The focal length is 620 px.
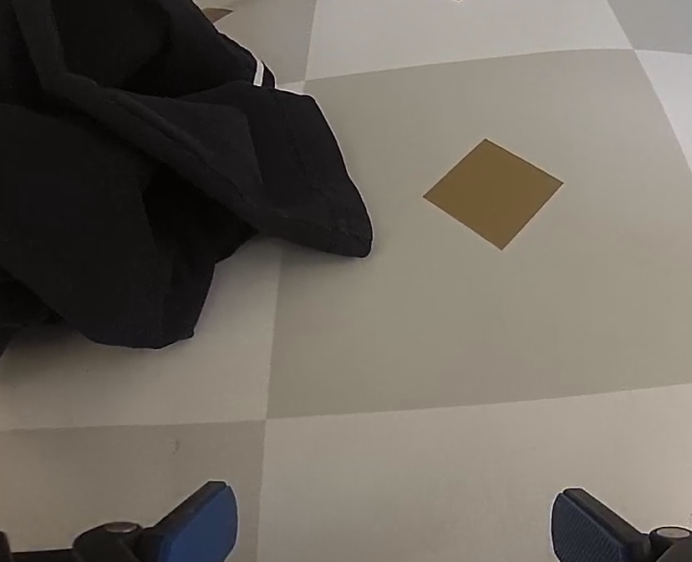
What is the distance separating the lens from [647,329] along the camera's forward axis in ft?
0.661

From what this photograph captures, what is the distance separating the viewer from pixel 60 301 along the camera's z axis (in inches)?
6.93

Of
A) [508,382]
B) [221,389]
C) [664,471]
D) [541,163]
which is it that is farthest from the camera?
[541,163]

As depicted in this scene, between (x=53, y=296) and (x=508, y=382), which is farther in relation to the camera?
(x=508, y=382)

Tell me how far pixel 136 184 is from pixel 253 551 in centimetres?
12.3

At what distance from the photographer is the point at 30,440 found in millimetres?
228

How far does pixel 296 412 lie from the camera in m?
0.213

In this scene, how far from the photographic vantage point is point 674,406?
184mm

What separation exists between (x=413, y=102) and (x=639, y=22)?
0.146 meters

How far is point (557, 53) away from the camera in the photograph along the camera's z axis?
0.296 metres

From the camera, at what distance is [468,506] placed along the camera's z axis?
181 mm

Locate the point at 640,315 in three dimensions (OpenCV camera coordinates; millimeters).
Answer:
(105, 11, 205)

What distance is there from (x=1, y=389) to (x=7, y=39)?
0.150 meters

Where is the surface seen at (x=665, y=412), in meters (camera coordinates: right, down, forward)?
(0.105, 0.042, 0.183)

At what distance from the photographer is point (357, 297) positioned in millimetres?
235

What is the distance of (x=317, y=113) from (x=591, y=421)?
17.3 centimetres

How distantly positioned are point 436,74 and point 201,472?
0.219 m

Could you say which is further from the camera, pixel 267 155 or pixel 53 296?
pixel 267 155

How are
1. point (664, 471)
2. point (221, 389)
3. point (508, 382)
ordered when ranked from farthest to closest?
point (221, 389), point (508, 382), point (664, 471)

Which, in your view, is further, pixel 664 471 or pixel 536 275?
pixel 536 275

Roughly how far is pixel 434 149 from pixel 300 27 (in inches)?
5.59

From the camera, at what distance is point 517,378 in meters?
0.203

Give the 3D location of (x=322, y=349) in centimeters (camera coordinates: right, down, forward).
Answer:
(-0.9, 2.5, 22.5)
